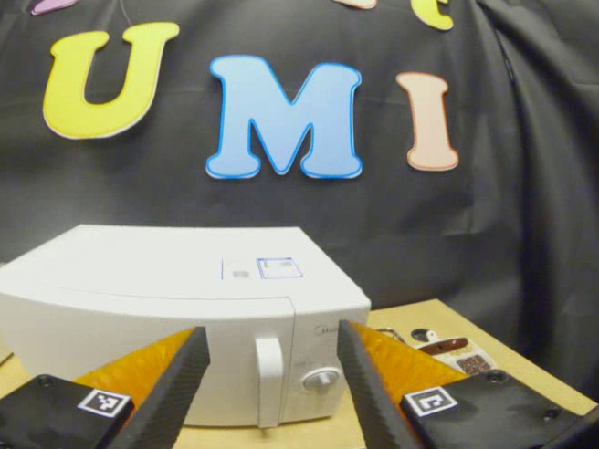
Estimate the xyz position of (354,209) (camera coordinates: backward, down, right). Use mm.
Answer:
(-675, -38, 130)

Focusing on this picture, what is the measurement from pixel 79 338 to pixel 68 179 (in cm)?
46.7

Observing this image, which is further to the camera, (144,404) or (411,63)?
(411,63)

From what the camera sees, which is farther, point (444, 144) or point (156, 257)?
point (444, 144)

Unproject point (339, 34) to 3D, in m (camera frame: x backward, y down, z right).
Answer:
(-0.590, -0.543, 0.117)

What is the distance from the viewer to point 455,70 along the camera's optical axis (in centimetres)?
68.9

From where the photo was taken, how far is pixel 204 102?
1.799 feet

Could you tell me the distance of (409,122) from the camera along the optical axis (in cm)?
67.2

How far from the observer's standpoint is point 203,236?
44.3 centimetres

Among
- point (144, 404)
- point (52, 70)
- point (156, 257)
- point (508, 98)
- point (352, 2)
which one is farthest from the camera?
point (508, 98)

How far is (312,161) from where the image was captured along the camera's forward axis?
2.070 ft

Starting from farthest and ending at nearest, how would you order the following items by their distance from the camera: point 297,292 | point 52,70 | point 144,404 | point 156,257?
point 52,70 → point 156,257 → point 297,292 → point 144,404

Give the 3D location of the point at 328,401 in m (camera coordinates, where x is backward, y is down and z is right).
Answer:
(-0.309, 0.258, 0.043)

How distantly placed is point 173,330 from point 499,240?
0.90 meters

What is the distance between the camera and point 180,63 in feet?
1.69

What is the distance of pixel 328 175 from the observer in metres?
0.65

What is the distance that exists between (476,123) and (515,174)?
0.730 ft

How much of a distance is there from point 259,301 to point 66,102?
63.8 cm

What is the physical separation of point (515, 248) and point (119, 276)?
1036 millimetres

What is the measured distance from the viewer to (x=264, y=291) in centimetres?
28.1

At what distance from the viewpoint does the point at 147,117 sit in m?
0.52

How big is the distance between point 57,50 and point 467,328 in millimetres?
1284

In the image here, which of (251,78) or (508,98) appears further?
(508,98)
